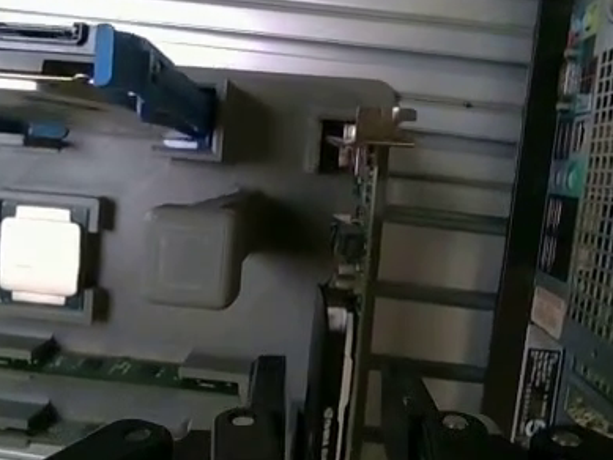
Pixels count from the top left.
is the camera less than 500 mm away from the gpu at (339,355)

Yes

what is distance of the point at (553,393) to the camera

311 mm

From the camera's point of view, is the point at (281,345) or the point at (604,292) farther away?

The point at (281,345)

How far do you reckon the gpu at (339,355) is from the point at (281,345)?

82 mm

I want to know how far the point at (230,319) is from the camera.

325 mm

